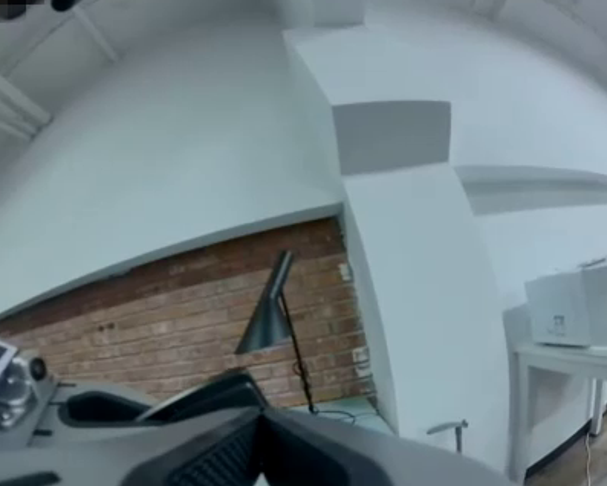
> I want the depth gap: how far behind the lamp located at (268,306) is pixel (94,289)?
about 0.252 m
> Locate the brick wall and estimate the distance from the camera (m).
(158,309), 0.765 m
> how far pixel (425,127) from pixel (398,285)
about 0.496 m
